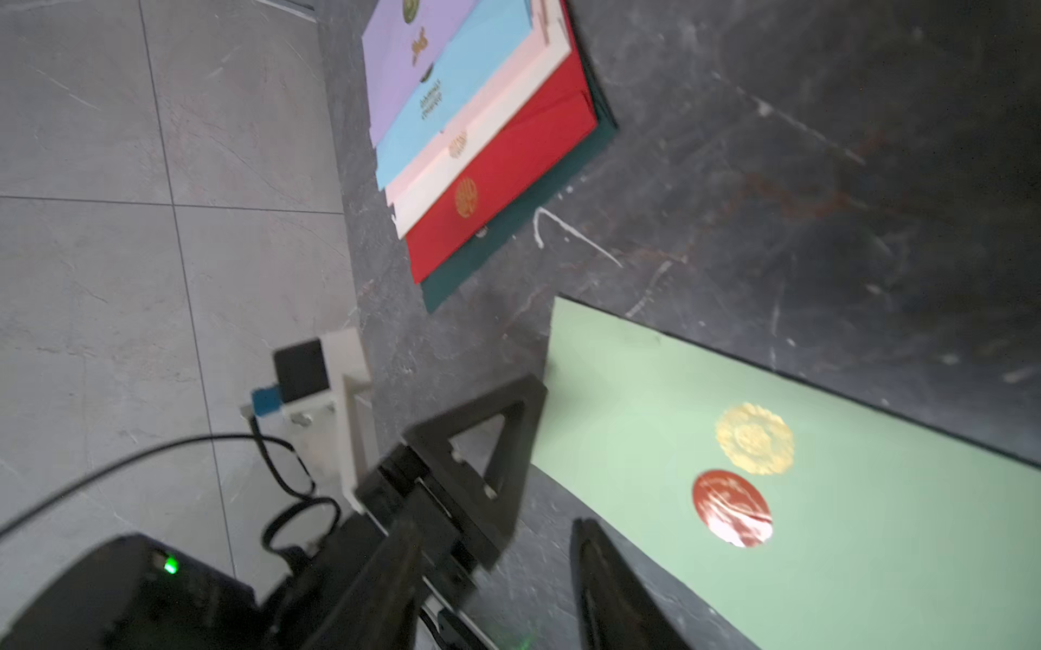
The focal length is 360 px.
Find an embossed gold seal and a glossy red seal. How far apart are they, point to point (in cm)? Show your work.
Embossed gold seal: pixel (755, 439), depth ≈ 14.6 cm
Glossy red seal: pixel (731, 509), depth ≈ 15.6 cm
Difference in the image plane ≈ 3.1 cm
Depth difference = 15.6 − 14.6 = 1.0 cm
Total distance = √(difference in the image plane² + depth difference²) = √(3.1² + 1.0²) = 3.3 cm
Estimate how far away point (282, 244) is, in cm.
50.4
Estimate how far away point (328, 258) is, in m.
0.539
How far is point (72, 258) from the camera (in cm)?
38.5
